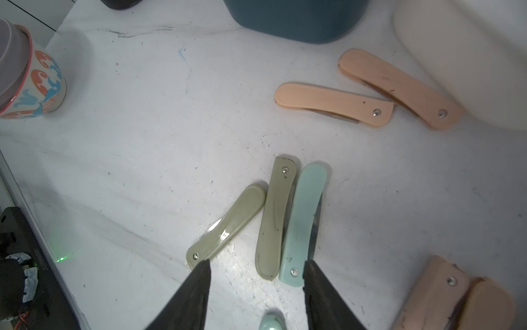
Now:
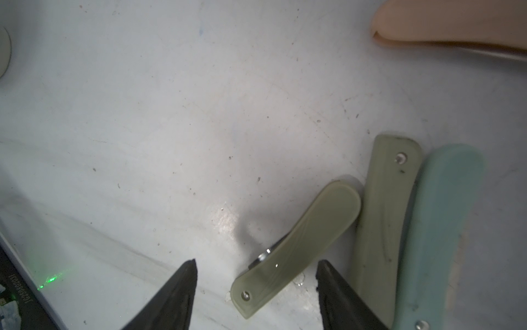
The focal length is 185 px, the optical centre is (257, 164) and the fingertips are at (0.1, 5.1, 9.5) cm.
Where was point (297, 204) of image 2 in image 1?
[233, 198]
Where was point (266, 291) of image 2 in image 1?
[207, 252]
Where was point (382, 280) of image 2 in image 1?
[272, 242]
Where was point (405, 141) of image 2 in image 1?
[287, 160]
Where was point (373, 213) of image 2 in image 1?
[269, 202]
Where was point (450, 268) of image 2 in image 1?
[309, 234]
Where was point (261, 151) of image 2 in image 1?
[214, 164]
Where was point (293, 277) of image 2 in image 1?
[225, 243]
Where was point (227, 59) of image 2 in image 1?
[200, 108]
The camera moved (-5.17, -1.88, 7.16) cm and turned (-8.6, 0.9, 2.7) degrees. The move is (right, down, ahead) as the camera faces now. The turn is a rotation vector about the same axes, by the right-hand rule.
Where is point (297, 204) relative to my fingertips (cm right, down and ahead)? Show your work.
Match in image 1: (233, 198)
Lens distortion: small
Corrected for the turn = (233, 198) rotated by (8.6, -0.9, -2.7) degrees = (231, 171)
Parallax in x = 231 − 297 = -66 px
Pixels from centre = 231 − 257 = -26 px
Depth = (focal length × move right − pixels from centre × move ahead) / parallax = (185 × (-5.17) − (-26) × 7.16) / (-66) = (-956.45 − (-186.16)) / (-66) = -770.29 / (-66) = 11.7 cm
Right of the camera ≈ 2.6 cm
Down from the camera ≈ 2.3 cm
From the fingertips = (right, down, depth) − fingertips = (2.6, 2.3, 11.7) − (0.1, 5.1, 9.5) = (2.5, -2.8, 2.2) cm
Between the fingers? no
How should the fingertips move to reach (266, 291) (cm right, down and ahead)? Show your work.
Match in image 1: (207, 252)
Lens distortion: small
Corrected for the turn = (207, 252) rotated by (8.6, -0.9, -2.7) degrees = (210, 222)
Parallax in y = 222 − 291 = -69 px
Pixels from centre = 222 − 164 = 58 px
Depth = (focal length × move down − pixels from centre × move ahead) / parallax = (185 × (-1.88) − 58 × 7.16) / (-69) = (-347.8 − 415.28) / (-69) = -763.08 / (-69) = 11.1 cm
Right of the camera ≈ 0.6 cm
Down from the camera ≈ 7.1 cm
From the fingertips = (right, down, depth) − fingertips = (0.6, 7.1, 11.1) − (0.1, 5.1, 9.5) = (0.5, 2.0, 1.6) cm
Between the fingers? no
